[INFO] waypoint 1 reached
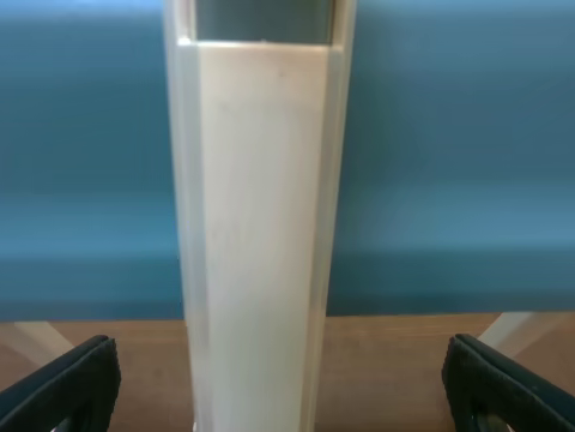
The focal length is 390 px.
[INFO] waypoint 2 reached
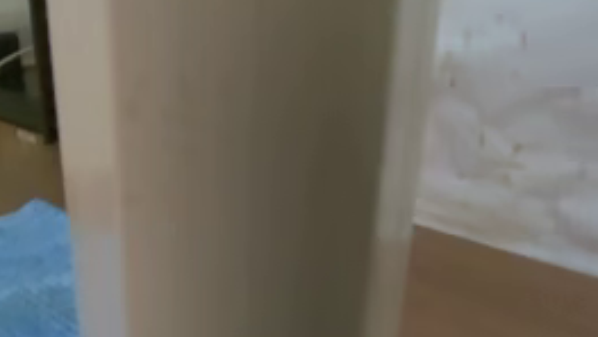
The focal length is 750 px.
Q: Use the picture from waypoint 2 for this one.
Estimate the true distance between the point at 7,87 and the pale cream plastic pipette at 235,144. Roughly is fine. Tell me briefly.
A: approx 138 cm
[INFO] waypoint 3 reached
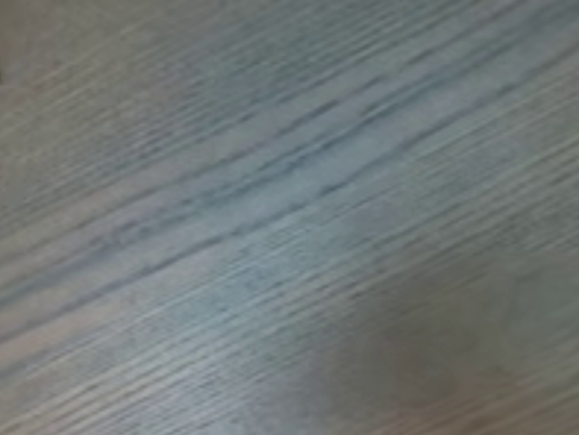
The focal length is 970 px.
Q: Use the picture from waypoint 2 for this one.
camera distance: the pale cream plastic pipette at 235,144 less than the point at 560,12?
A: yes
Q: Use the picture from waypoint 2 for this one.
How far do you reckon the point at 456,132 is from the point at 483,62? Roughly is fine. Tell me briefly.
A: Around 6 cm, point to point.
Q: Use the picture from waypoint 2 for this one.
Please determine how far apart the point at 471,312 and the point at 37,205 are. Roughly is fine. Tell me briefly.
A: Around 42 cm, point to point.
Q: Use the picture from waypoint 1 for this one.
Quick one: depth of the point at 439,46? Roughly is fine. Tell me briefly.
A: Close to 8 cm.
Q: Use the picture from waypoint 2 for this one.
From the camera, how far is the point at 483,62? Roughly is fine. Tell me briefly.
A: Somewhere near 55 cm.
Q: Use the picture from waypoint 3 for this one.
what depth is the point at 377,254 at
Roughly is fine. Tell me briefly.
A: 26 cm.
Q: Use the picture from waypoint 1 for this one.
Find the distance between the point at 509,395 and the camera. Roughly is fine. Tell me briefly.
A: Estimated at 7 cm.
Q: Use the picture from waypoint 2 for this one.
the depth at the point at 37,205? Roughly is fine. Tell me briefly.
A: The depth is 69 cm.
